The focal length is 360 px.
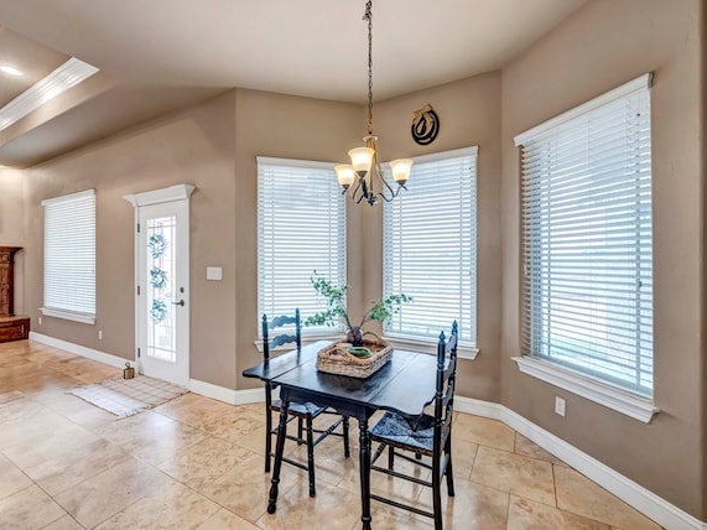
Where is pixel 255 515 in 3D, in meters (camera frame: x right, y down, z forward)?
(-0.54, 1.38, 1.96)

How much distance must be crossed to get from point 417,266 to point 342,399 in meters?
2.00

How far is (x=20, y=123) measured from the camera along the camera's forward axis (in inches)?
180

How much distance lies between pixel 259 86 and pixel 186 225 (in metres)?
1.64

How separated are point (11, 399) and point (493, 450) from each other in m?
4.58

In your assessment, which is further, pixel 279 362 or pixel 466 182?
pixel 466 182

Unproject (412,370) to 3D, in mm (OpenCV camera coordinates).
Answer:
(355, 637, 2164)

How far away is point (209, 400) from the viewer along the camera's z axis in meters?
3.59

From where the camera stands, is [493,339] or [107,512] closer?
[107,512]

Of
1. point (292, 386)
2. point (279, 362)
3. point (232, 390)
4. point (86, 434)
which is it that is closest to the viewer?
point (292, 386)

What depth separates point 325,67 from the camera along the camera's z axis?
309cm

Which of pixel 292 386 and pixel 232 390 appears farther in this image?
pixel 232 390

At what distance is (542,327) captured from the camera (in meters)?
2.83

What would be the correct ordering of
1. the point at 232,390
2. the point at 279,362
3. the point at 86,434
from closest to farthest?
the point at 279,362, the point at 86,434, the point at 232,390

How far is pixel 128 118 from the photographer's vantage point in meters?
4.09

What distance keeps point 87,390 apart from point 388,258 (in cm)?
353

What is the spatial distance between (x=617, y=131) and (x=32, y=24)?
13.3 ft

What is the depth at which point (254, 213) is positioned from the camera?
11.6ft

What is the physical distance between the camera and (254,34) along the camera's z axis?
2.64 metres

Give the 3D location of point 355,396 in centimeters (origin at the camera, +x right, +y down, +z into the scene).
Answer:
(1, 65, 176)

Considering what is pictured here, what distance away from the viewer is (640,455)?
2.10 metres

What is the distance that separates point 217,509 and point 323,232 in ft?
8.18

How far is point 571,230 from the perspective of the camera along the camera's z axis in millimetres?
2564
